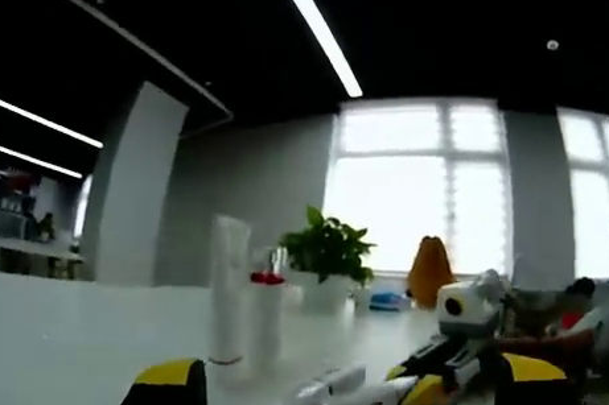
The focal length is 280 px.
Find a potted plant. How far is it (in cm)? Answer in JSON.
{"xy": [325, 251], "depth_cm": 99.8}
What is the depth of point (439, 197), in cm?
240.6
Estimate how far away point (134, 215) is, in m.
2.20
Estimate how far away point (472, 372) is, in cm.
25.4
